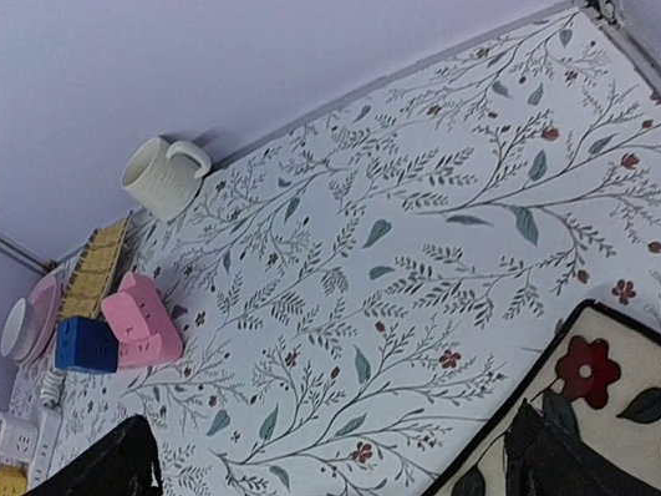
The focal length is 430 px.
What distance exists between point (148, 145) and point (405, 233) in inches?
16.18

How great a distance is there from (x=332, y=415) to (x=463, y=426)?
0.101 meters

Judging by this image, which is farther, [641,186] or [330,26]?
[330,26]

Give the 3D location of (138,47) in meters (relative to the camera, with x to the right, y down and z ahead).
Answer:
(-0.238, -0.245, 0.448)

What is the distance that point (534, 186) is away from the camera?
0.302 meters

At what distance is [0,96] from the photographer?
1.573ft

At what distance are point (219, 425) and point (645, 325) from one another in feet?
1.133

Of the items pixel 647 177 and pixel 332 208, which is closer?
pixel 647 177

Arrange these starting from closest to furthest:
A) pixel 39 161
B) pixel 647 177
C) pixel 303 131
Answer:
pixel 647 177, pixel 303 131, pixel 39 161

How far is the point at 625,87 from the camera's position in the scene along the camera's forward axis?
0.287 meters

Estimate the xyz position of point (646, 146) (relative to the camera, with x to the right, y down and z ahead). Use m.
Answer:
(0.244, -0.074, 0.258)

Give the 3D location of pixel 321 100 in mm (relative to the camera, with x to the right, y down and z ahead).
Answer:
(-11, -190, 525)

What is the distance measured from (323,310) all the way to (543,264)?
183 mm

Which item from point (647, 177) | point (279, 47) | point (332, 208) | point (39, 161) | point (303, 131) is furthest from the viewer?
point (39, 161)

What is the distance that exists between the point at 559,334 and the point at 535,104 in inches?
8.49

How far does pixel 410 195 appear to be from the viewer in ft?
1.210

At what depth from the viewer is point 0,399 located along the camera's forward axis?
2.270 feet

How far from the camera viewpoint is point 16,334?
1.953 feet

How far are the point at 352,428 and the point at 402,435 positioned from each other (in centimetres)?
4.0

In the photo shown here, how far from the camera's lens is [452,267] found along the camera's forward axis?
0.312 meters

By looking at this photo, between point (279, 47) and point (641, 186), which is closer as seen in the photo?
point (641, 186)

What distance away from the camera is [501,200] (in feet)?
1.029

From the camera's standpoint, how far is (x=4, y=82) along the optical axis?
46.2 cm
